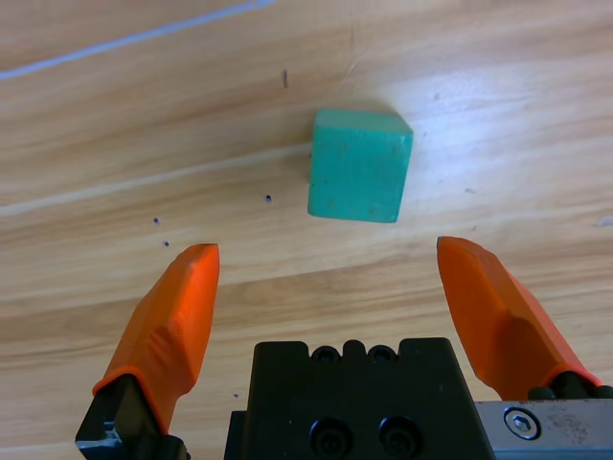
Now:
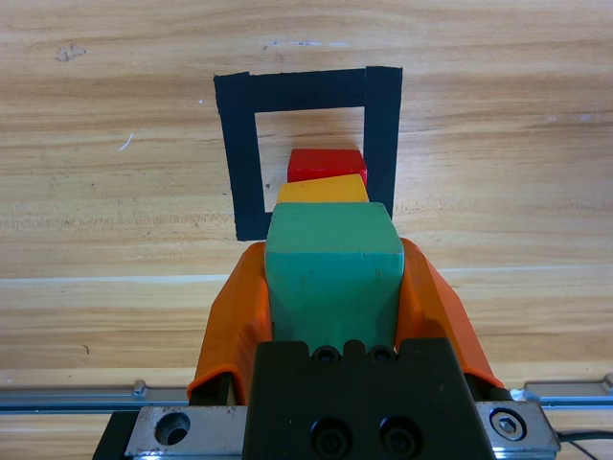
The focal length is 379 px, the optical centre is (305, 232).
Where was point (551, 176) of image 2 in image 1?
out of view
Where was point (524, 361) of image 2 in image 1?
out of view
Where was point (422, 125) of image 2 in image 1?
out of view
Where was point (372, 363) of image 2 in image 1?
on the gripper
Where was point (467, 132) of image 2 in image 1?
out of view
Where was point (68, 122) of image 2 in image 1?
[576, 276]
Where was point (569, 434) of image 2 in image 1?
out of view
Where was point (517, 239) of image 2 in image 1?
out of view
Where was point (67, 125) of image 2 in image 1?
[574, 279]
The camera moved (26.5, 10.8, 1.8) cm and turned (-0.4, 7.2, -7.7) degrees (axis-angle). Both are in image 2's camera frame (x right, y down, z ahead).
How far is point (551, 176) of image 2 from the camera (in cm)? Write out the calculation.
Same point in image 1: out of view, so can't triangulate
Depth ≈ 22.7 cm
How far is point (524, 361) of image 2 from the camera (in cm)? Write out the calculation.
Same point in image 1: out of view, so can't triangulate
Depth ≈ 30.0 cm
